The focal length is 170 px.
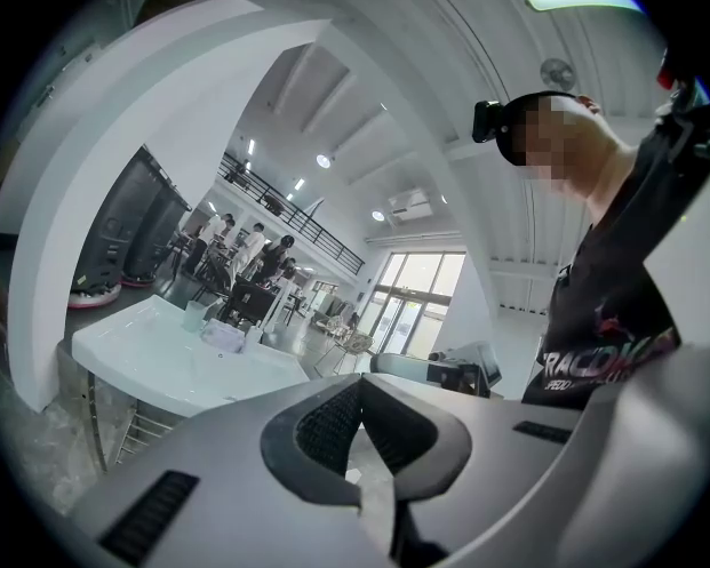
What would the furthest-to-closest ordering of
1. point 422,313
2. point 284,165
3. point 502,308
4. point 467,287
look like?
point 284,165 → point 422,313 → point 467,287 → point 502,308

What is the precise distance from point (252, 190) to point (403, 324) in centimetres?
680.2

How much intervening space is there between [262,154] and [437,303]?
8177 mm

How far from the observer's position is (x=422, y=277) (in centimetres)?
550.9

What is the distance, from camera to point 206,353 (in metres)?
0.454

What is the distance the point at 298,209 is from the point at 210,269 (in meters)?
5.132

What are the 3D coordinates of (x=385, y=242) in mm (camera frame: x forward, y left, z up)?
(6883, -1256, 1688)

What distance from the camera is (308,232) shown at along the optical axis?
6.273 meters

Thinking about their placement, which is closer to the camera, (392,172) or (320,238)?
(392,172)

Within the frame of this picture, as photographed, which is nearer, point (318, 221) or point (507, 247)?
point (507, 247)

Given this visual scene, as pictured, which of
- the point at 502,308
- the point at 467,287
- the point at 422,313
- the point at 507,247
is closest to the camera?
the point at 507,247

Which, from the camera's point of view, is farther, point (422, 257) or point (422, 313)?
point (422, 257)

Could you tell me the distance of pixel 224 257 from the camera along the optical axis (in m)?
3.041

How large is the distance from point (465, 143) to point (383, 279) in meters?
5.765

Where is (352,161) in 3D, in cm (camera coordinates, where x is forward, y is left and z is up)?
(549.0, 9.9, 442.3)

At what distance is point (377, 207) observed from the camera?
6.902m

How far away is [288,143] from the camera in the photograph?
17.132 feet

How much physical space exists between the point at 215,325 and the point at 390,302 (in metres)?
5.733

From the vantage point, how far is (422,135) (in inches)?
42.49

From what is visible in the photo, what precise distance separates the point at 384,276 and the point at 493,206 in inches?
209.63

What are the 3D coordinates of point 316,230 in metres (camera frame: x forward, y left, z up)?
(6.431, 1.501, 2.077)

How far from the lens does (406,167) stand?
4649 millimetres

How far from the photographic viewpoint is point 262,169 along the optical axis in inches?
223.71
